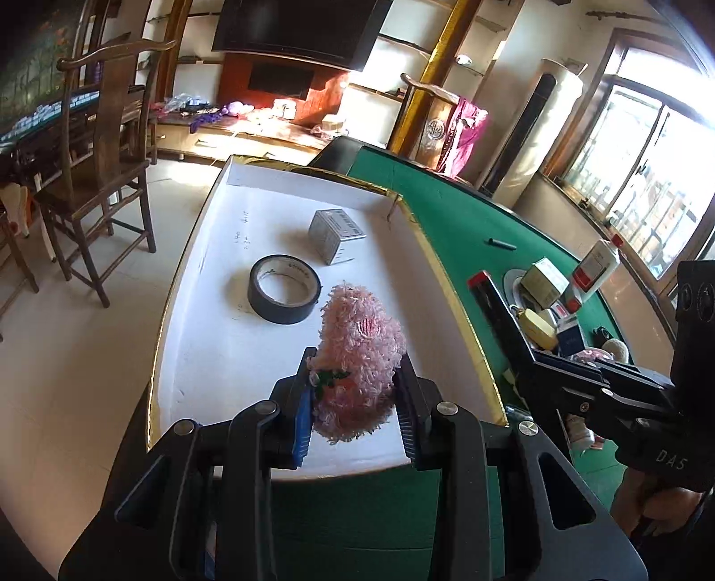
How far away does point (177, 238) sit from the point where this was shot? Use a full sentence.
The range from the camera to point (177, 238) is 119.4 centimetres.
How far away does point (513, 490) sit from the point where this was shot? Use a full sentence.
The range from the camera to point (513, 490) is 5.0 centimetres.
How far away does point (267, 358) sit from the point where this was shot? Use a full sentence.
The range from the camera to point (267, 358) is 17.8 centimetres.
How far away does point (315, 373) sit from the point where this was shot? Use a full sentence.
The range from the camera to point (315, 373) is 9.3 centimetres.
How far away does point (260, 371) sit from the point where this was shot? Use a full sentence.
The range from the camera to point (260, 371) is 17.0 centimetres.
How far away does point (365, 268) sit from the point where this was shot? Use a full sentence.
The range from the camera to point (365, 268) is 28.3 centimetres.
